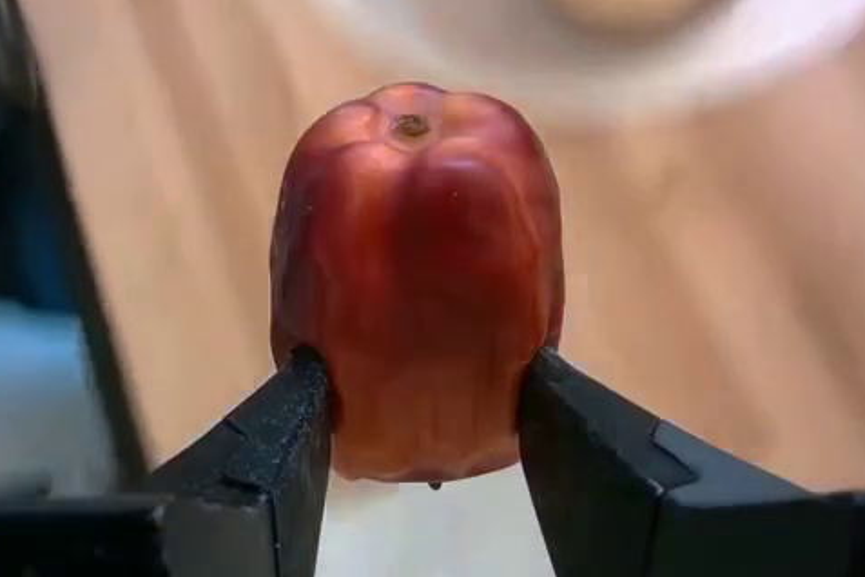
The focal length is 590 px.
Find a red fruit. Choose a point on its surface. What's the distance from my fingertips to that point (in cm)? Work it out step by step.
Where the fingertips would meet: at (436, 380), depth ≈ 10.9 cm
Red fruit: at (417, 287), depth ≈ 9.1 cm
Ahead = object depth - fingertip depth = 9.1 - 10.9 = -1.8 cm
Right of the fingertips ≈ -0.5 cm
Down from the fingertips ≈ -1.7 cm
Straight-line distance = √(ahead² + right² + down²) = √((-1.8)² + (-0.5)² + (-1.7)²) = 2.5 cm
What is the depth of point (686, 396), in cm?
26.1
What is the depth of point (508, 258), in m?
0.089
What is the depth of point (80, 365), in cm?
32.1
